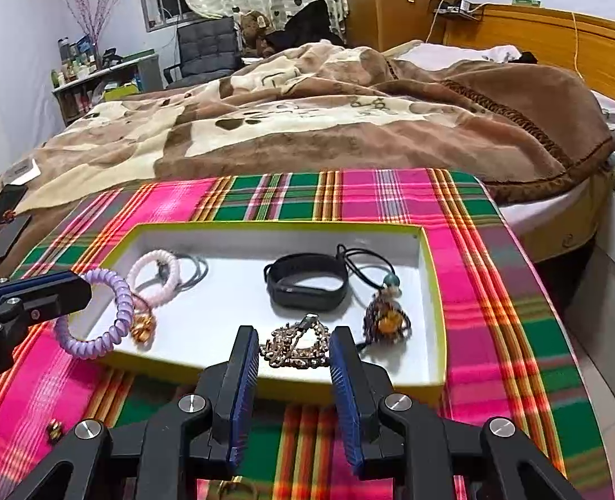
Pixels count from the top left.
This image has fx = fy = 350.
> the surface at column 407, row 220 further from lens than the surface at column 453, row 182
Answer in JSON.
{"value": false}
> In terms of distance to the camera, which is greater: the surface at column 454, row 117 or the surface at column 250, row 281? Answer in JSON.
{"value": "surface at column 454, row 117"}
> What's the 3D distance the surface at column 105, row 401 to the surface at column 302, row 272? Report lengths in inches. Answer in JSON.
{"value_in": 7.5}
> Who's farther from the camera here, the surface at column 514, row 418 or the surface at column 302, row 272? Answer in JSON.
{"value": "surface at column 302, row 272"}
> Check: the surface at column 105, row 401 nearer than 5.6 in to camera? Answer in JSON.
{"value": false}
